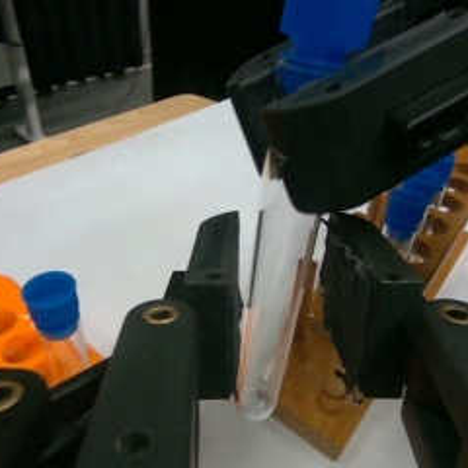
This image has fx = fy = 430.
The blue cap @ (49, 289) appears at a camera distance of 13.5 centimetres.
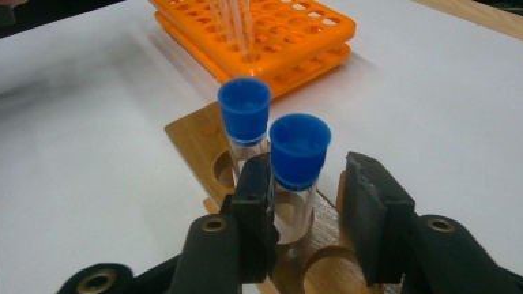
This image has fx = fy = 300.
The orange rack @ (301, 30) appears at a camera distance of 26.7 centimetres.
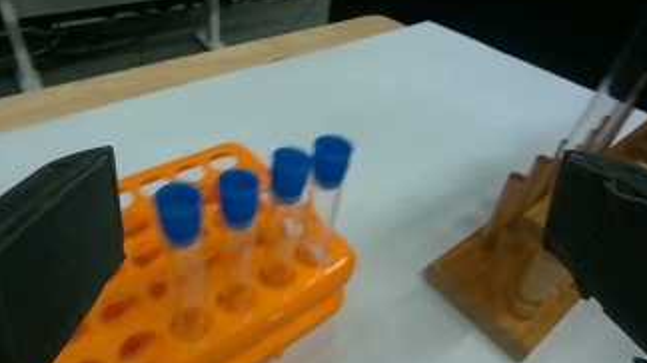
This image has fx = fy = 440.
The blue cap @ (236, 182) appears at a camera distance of 15.8 centimetres.
